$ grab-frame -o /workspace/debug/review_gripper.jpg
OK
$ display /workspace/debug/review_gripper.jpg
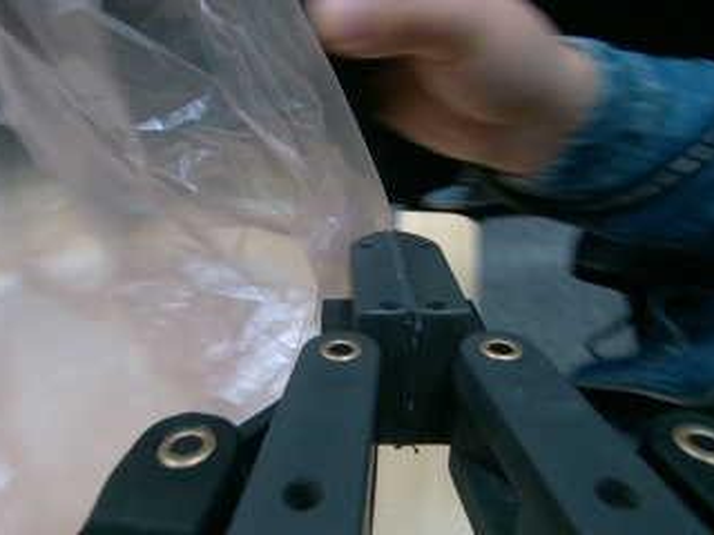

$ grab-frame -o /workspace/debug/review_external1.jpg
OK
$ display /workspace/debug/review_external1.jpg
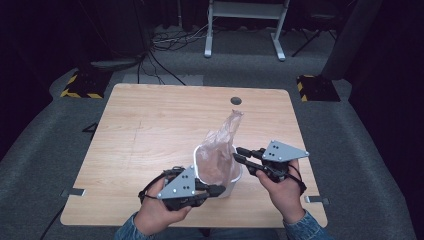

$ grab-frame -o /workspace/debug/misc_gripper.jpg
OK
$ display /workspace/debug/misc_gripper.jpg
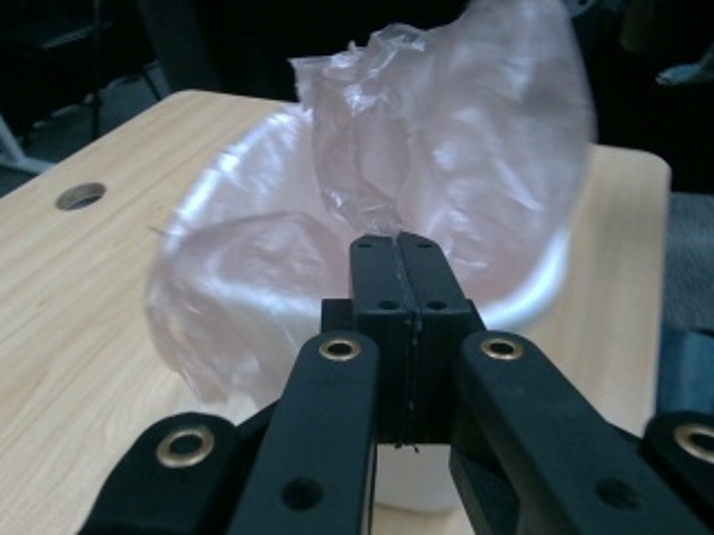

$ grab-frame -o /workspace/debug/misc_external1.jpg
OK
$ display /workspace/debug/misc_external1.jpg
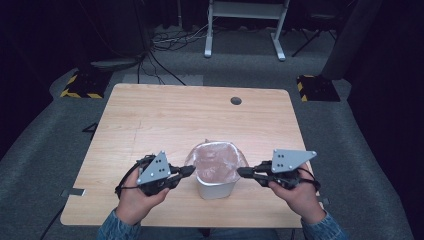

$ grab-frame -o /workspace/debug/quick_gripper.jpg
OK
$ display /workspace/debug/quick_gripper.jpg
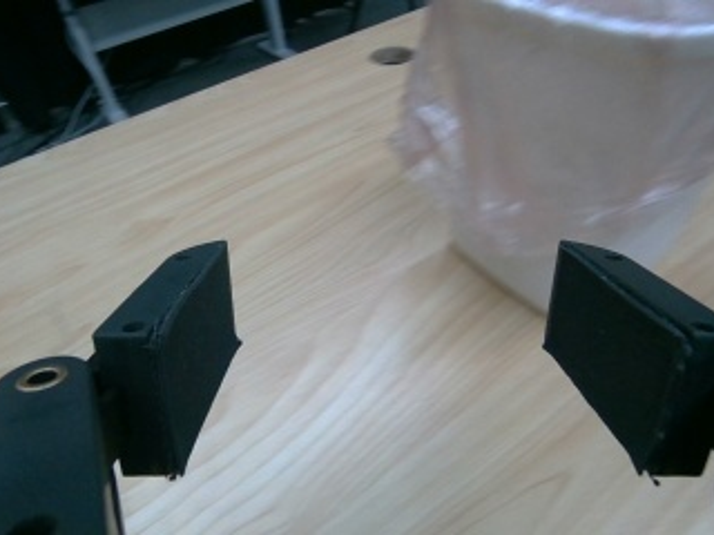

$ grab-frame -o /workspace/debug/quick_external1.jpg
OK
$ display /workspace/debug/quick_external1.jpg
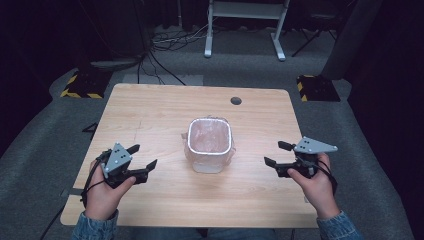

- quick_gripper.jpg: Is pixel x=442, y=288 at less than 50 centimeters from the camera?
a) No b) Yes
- b
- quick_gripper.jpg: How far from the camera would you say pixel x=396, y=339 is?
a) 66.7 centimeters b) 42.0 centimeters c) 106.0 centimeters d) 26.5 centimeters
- d
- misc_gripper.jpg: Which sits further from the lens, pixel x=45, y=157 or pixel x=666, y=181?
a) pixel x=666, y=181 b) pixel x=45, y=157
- b
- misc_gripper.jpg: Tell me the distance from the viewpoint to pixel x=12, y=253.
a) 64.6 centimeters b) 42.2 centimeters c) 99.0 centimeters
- b
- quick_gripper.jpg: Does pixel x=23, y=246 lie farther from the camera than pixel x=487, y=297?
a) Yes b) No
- a
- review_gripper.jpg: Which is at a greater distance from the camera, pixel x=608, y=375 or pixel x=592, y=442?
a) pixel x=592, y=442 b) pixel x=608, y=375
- b
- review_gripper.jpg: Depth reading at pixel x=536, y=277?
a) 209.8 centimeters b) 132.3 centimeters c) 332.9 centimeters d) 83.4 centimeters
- b
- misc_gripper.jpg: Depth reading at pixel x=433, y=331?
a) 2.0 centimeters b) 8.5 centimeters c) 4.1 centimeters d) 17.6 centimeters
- b
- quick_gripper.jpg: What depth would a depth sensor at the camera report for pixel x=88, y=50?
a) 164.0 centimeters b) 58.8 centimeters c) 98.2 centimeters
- a
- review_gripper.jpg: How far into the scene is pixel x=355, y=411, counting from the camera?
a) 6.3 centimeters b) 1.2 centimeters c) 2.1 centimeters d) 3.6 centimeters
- a
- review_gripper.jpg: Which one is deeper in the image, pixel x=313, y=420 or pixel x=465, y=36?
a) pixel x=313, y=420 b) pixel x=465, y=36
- b
